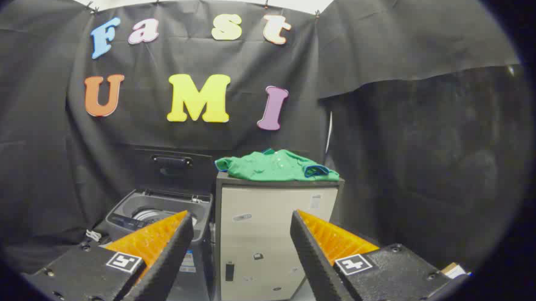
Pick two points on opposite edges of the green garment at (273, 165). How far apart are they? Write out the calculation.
True size ≈ 31.8 cm
Opposite edges: (216, 165), (319, 165)
Size in the image = 319 − 216 = 103 px
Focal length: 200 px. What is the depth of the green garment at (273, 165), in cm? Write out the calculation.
Depth = focal length × true size ÷ size in the image = 200 × 31.8 ÷ 103 = 61.7 cm
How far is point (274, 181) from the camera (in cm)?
53.1
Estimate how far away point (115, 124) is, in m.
1.010
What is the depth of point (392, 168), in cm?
61.8
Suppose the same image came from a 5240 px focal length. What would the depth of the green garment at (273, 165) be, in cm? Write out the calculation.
Depth = focal length × true size ÷ size in the image = 5240 × 31.8 ÷ 103 = 1617.8 cm
